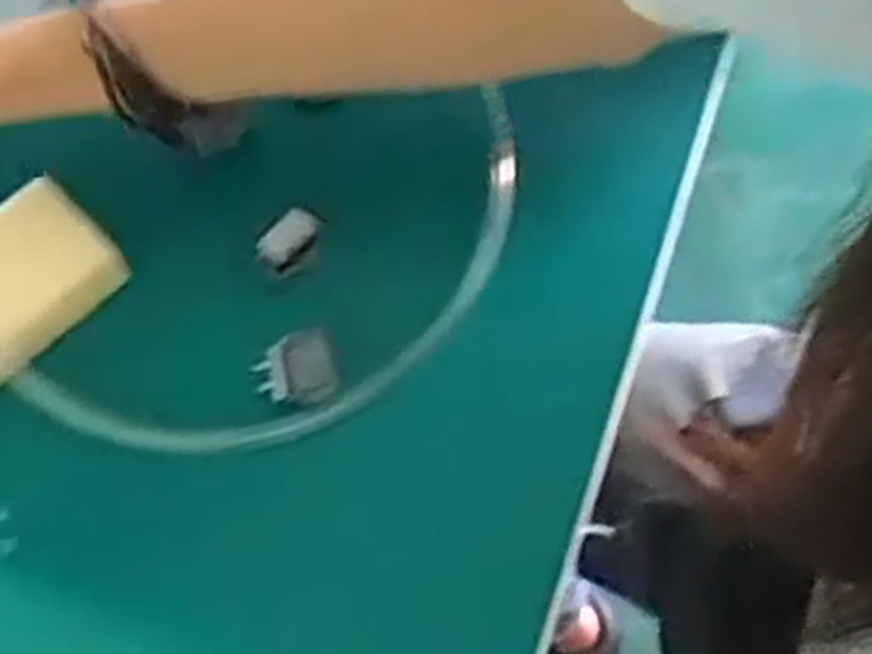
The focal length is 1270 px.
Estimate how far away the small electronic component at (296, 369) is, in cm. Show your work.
Endpoints: (252, 369), (339, 370)
True size ≈ 3.3 cm
Size in the image = sqrt((339 - 252)^2 + (370 - 369)^2) = 87 px
Distance = focal length * true size / size in the image = 1270 * 3.3 / 87 = 48.2 cm
